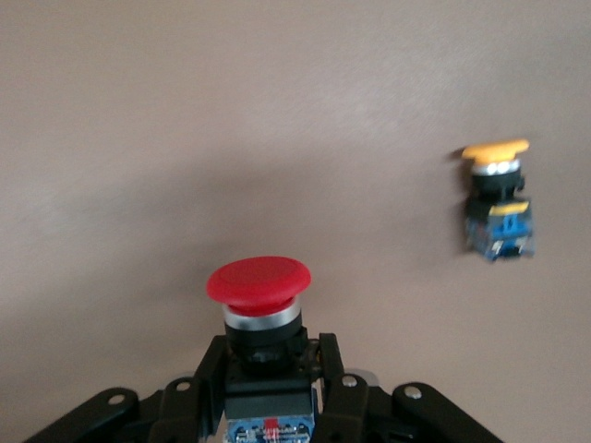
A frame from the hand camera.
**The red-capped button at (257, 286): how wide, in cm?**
About 3.7 cm

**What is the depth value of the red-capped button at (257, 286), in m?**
About 0.126 m

